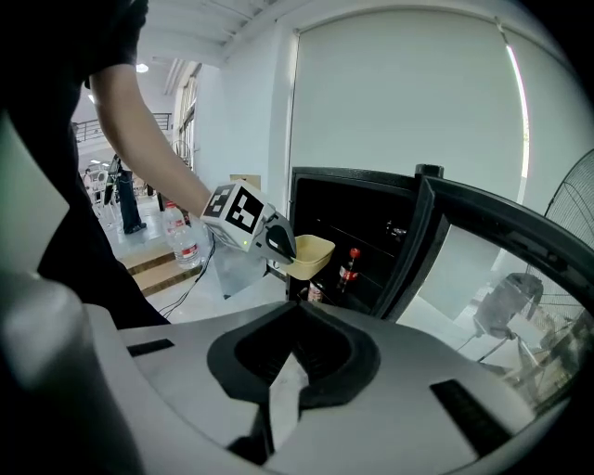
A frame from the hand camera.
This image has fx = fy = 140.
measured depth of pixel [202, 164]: 2088 mm
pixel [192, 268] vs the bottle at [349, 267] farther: pixel [192, 268]
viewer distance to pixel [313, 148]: 1095 mm
